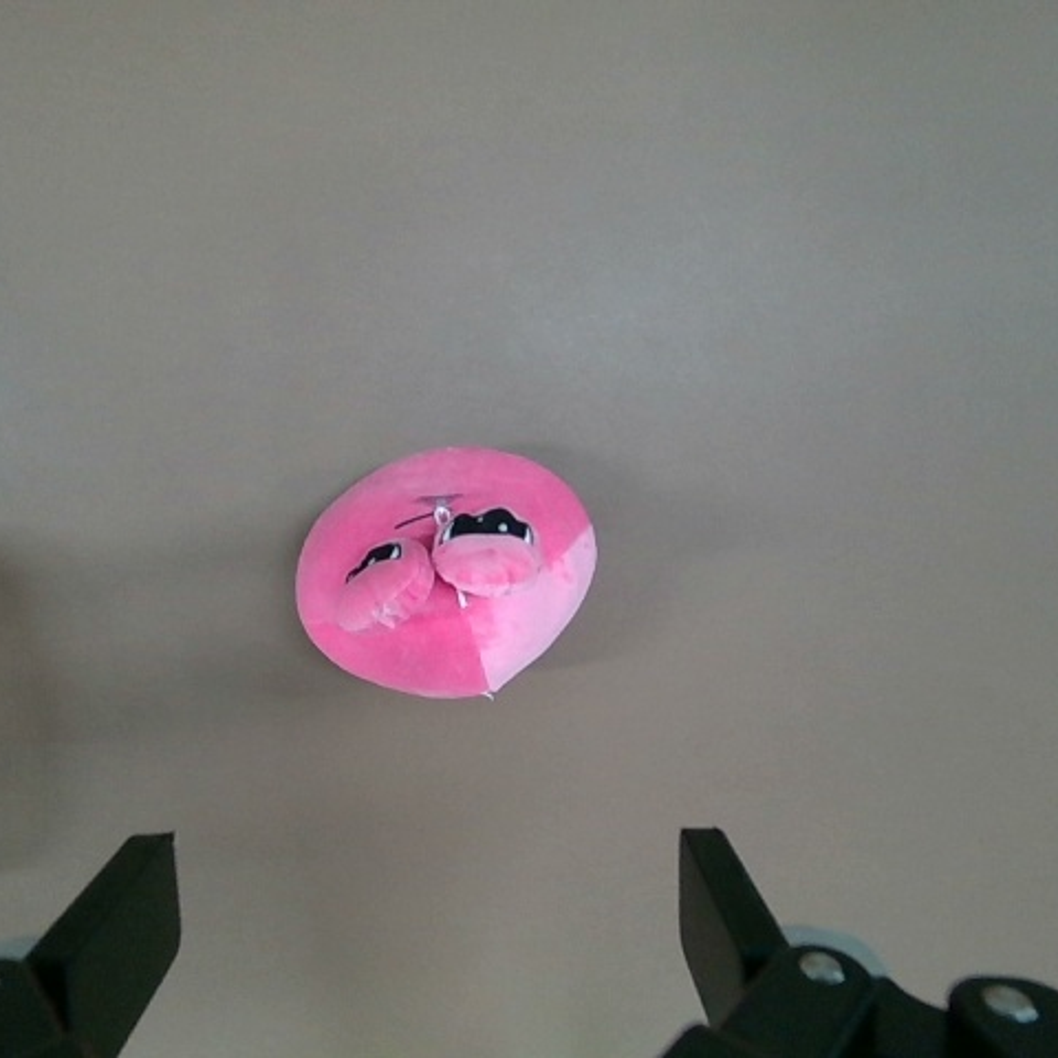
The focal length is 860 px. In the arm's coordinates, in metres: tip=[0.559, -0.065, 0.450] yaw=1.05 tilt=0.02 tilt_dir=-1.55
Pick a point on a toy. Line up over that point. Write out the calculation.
Toy: at (444, 574)
Going straight down, the gripper lands at: (470, 584)
Offset right in the image ≈ -0.014 m
Offset up in the image ≈ 0.004 m
Image right, in the arm's axes = (cos(yaw), sin(yaw)) = (cos(1.05), sin(1.05)) = (0.498, 0.867)
Image up, in the arm's axes = (-sin(yaw), cos(yaw)) = (-0.867, 0.498)
Move = offset right * image right + offset up * image up = -0.014 * (0.498, 0.867) + 0.004 * (-0.867, 0.498) = (-0.010, -0.010) m
Goal = tip + move = (0.559, -0.065) + (-0.010, -0.010) = (0.549, -0.075) m
Distance to move = sqrt((-0.010)^2 + (-0.010)^2) = 0.014 m
Lined up to begin with (within 0.02 m)? 0.014 < 0.02, so yes
